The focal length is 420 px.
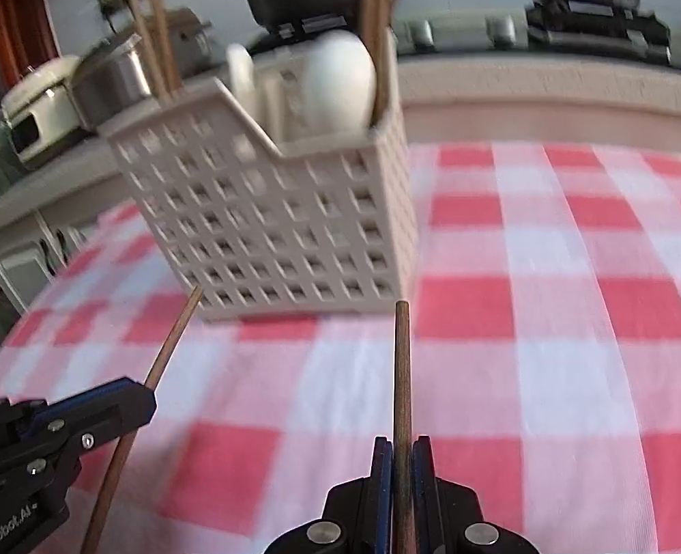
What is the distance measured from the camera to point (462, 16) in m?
0.807

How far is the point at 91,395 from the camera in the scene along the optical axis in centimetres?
14.4

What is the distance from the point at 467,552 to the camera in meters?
0.065

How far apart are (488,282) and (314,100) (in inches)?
5.79

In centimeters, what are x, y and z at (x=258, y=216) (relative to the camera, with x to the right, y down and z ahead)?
(-4.2, -3.2, 21.5)

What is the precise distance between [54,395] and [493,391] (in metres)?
0.316

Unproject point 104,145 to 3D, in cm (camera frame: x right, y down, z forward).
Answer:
(-38.9, -22.8, 59.4)

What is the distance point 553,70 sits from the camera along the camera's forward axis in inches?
13.90

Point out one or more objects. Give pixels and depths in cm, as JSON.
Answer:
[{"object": "basket", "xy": [276, 218], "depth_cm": 21.3}, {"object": "white spoon", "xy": [341, 79], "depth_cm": 18.8}]

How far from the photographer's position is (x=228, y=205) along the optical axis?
0.214m

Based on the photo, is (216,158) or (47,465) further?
(216,158)

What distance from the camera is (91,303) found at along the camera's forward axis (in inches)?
14.39

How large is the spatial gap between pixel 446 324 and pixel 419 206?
0.471 ft

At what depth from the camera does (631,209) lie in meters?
0.284

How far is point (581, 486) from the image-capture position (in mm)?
134

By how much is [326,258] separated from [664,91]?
404mm

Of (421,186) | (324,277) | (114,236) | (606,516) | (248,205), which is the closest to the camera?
(606,516)

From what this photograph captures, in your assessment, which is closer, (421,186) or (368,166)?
(368,166)
